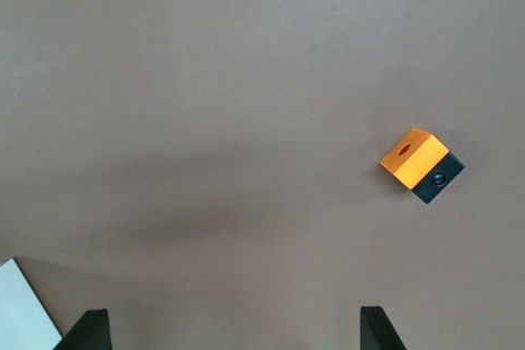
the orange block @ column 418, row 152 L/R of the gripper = Right.
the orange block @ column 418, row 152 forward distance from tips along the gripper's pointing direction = 39 cm.
